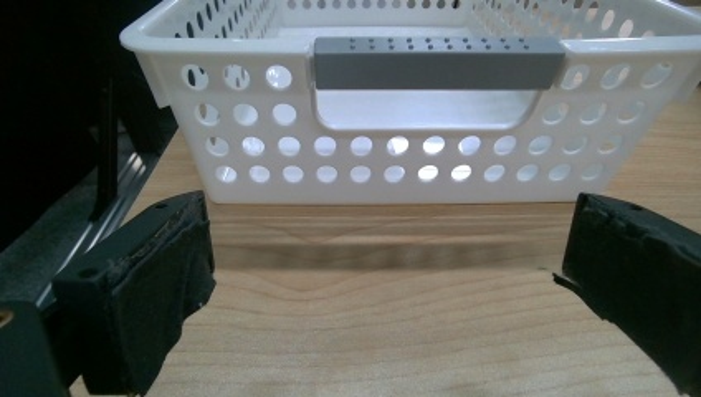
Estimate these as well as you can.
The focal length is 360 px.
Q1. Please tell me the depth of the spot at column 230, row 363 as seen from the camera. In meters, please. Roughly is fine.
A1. 0.12m.

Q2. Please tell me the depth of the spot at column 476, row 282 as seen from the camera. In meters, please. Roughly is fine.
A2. 0.14m.

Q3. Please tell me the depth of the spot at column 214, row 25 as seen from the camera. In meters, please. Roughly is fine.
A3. 0.19m.

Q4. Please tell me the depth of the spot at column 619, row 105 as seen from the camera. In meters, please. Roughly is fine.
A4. 0.13m.

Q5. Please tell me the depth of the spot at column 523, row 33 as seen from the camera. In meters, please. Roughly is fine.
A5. 0.25m.

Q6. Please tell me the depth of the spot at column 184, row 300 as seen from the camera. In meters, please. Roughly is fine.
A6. 0.08m.

